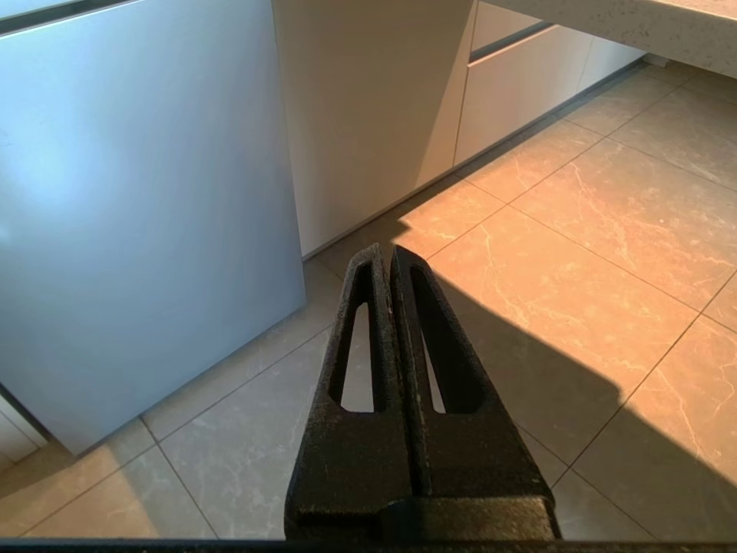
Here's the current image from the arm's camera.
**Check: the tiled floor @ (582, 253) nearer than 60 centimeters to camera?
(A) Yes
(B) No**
(B)

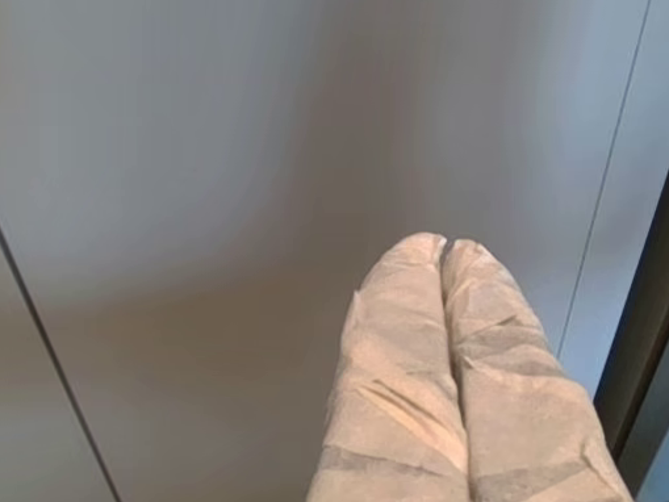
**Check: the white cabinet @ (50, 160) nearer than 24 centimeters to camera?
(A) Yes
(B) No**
(B)

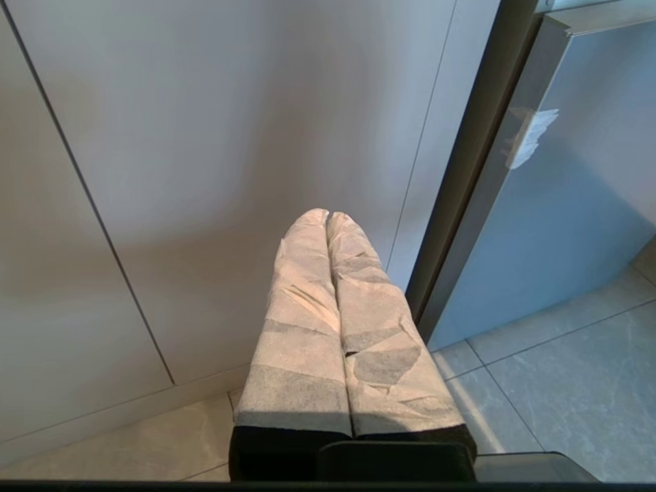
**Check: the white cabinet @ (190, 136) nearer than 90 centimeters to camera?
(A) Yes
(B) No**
(A)

